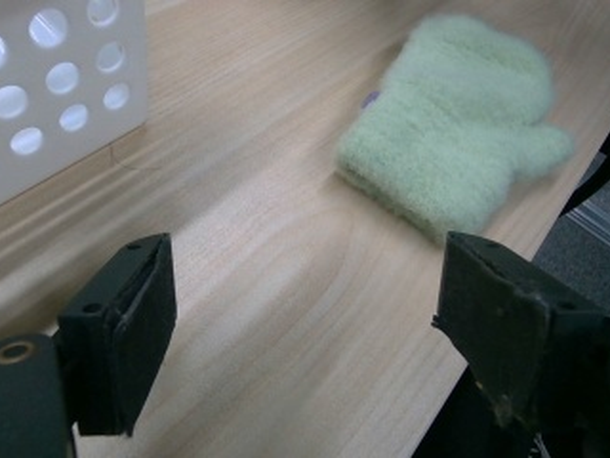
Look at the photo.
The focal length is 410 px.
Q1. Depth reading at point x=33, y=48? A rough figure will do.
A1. About 0.09 m

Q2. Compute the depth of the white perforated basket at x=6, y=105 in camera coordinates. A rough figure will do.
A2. About 0.10 m

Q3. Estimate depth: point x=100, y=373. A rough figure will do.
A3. About 0.06 m

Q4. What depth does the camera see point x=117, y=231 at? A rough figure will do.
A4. About 0.13 m

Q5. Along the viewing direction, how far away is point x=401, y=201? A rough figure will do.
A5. About 0.15 m

